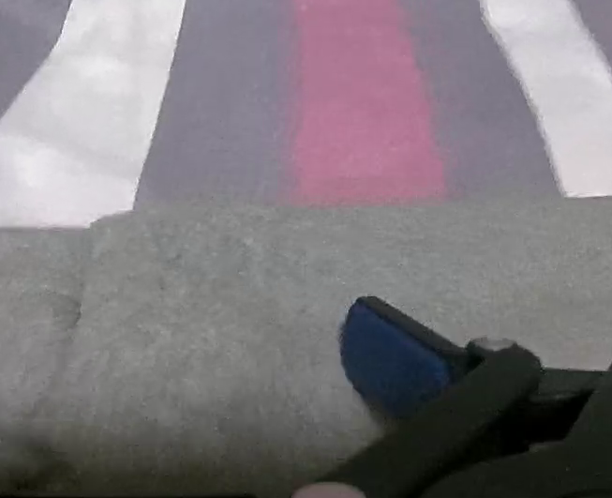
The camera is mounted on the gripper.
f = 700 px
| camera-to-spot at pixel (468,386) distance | 0.095 m |
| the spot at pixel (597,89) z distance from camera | 0.293 m |
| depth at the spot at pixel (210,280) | 0.157 m |
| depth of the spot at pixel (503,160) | 0.244 m |
